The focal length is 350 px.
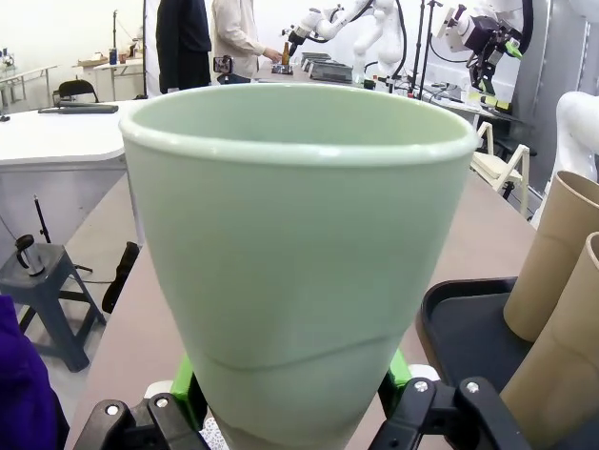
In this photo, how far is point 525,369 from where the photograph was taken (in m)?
0.178

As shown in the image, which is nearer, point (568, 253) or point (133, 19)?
point (568, 253)

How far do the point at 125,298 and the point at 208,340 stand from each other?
27.6 centimetres

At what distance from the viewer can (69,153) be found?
65.7cm

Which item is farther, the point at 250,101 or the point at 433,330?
the point at 433,330

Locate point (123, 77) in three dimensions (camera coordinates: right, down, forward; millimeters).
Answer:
(-1764, -1484, 2936)

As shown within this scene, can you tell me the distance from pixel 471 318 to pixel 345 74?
1840mm

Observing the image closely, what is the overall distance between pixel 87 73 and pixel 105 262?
2.812 metres

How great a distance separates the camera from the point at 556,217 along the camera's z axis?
23.2cm

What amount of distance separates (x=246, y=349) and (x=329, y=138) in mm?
71

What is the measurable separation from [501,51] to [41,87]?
5.324 m

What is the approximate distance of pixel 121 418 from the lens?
7.9 centimetres

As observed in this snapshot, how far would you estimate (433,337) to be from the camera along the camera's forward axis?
274 millimetres

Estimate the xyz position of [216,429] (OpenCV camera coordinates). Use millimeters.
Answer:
(-56, 138, 201)

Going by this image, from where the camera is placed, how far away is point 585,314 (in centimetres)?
12.9

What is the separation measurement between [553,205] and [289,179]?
0.287 m

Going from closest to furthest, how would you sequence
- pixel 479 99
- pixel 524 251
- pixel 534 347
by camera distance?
1. pixel 534 347
2. pixel 524 251
3. pixel 479 99

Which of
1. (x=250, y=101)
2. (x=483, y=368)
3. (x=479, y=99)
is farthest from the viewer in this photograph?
(x=479, y=99)

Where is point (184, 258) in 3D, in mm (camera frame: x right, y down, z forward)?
(-20, 6, 59)

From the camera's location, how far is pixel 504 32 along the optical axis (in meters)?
0.463

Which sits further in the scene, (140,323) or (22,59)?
(22,59)

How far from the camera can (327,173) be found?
0.048 meters

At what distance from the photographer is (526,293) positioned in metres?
0.275
